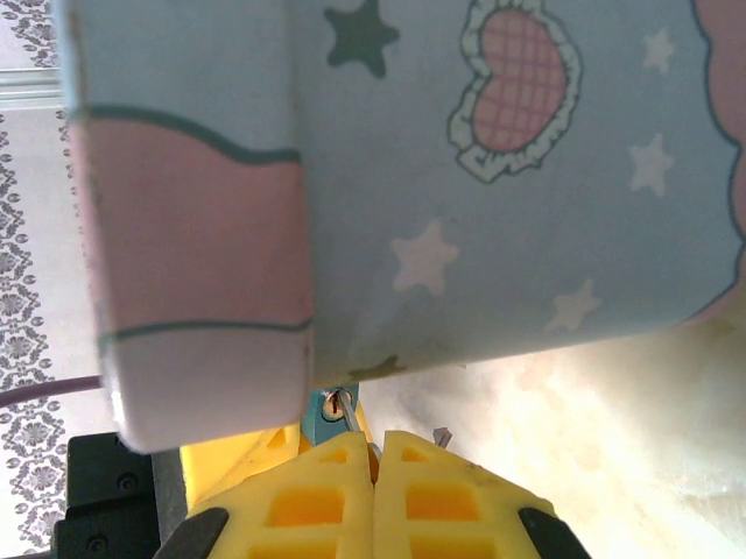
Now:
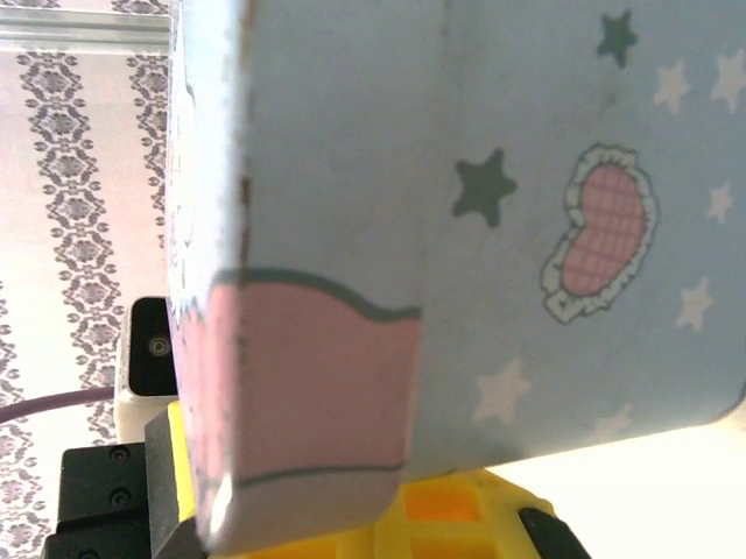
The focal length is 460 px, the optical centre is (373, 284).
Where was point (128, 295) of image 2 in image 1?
hidden
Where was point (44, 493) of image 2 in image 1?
hidden
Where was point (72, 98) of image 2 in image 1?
hidden
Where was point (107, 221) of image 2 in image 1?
hidden
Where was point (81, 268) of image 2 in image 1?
hidden
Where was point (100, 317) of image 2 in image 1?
hidden
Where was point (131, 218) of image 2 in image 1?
hidden
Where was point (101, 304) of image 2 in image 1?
hidden
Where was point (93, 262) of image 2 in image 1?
hidden
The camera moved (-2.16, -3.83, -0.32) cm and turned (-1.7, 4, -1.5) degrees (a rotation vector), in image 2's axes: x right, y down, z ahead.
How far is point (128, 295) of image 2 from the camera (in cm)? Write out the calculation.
Match in image 1: hidden, so can't triangulate
Estimated depth ≈ 65.2 cm
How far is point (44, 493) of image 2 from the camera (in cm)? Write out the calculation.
Match in image 1: hidden, so can't triangulate
Estimated depth ≈ 60.3 cm
